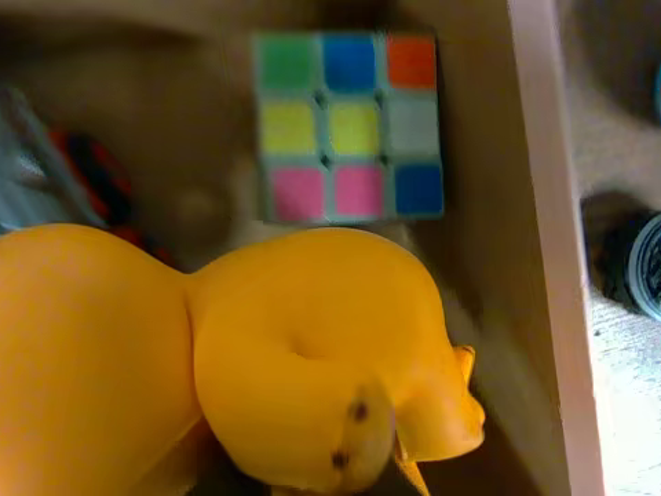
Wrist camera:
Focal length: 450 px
Is the separation between the spot at pixel (579, 434) and the camera under 5.7cm? Yes or no? No
Is the spot at pixel (521, 88) located more distant from the camera compared to the spot at pixel (635, 369)? Yes or no? No
What is the depth value of the spot at pixel (207, 364)? Answer in cm. 7.5cm
